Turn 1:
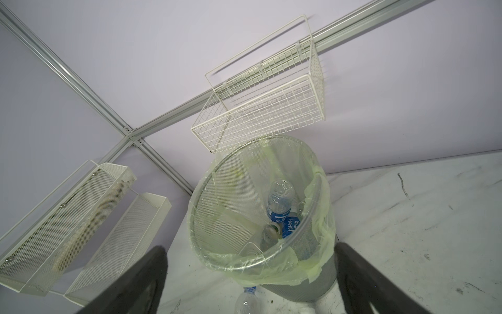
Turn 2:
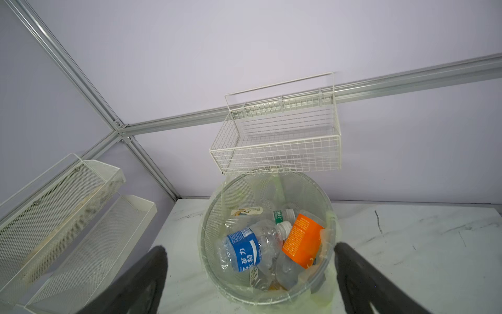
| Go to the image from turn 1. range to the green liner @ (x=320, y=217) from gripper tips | 0.186 metres |
